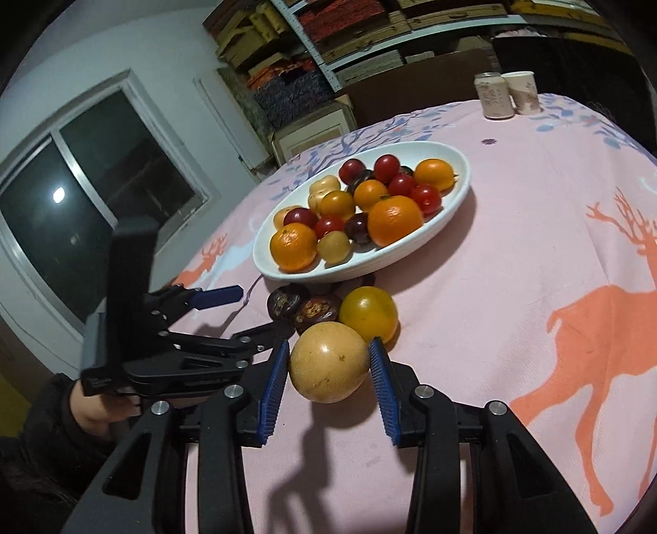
If a cord tied at the lens exactly reached the red tomato at (386, 167), would it be too short for the round yellow fruit at (329, 358)? -> no
In a coordinate system for this image where y increases upward, would the red tomato at (386, 167) get a higher y value than the round yellow fruit at (329, 358)? -> yes
